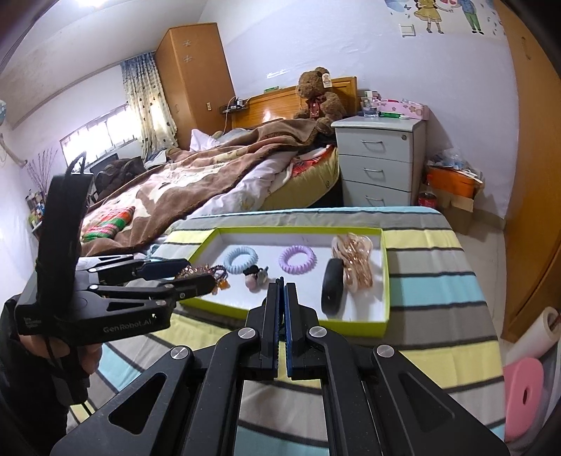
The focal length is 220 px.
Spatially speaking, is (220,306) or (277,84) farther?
(277,84)

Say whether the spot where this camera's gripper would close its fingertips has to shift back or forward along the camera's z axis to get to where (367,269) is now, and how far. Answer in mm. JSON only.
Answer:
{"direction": "forward", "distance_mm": 94}

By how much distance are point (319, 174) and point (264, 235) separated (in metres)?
0.739

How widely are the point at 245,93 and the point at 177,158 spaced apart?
37.57 inches

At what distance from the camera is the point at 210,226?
456mm

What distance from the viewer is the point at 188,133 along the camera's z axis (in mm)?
2065

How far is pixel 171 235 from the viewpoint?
46.5 centimetres

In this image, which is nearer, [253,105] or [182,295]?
[182,295]

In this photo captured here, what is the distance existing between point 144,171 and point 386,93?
8.152ft

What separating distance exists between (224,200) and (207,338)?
0.536 meters

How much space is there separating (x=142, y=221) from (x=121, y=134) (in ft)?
7.381

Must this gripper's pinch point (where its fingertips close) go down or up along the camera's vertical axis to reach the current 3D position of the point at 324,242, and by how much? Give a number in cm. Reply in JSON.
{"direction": "up", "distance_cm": 2.7}

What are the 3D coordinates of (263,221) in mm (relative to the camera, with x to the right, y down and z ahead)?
(-30, -28, 421)

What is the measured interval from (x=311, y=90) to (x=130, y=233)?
1.148m

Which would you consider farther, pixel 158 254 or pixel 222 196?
pixel 222 196

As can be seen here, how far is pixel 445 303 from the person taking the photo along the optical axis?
188 millimetres

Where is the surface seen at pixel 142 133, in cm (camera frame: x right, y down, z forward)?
(-167.5, -125.1, 203.7)

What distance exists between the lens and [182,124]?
209.1 centimetres

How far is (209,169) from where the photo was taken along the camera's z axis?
1180 millimetres

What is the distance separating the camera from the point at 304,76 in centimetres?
100.9

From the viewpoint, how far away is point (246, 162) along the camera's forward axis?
945mm

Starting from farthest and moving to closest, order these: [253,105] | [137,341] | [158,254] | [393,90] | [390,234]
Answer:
[253,105] → [393,90] → [158,254] → [390,234] → [137,341]

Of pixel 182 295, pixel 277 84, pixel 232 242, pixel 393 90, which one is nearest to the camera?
pixel 182 295

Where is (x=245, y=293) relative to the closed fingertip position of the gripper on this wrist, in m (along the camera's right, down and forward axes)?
(-0.045, 0.040, 0.146)

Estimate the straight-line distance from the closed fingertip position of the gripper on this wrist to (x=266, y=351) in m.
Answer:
0.058

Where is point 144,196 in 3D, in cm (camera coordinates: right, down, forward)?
(-74.2, -21.5, 101.0)

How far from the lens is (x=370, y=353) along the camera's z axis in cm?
6.7
